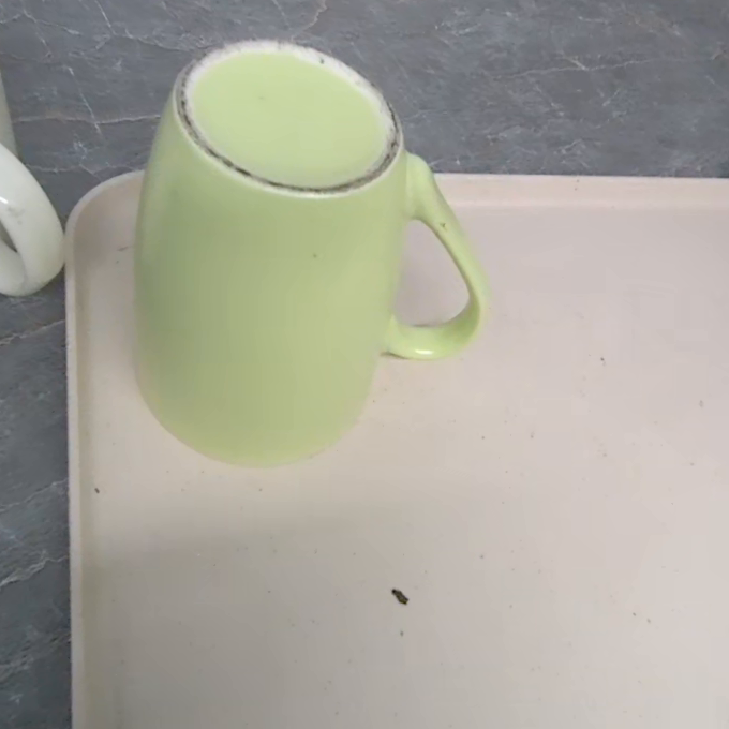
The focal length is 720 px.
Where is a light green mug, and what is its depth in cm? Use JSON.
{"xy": [262, 291], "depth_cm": 18.7}
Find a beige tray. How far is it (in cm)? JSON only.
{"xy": [629, 559], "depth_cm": 26.2}
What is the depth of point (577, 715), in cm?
22.6
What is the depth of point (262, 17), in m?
0.384
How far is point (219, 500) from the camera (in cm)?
23.4
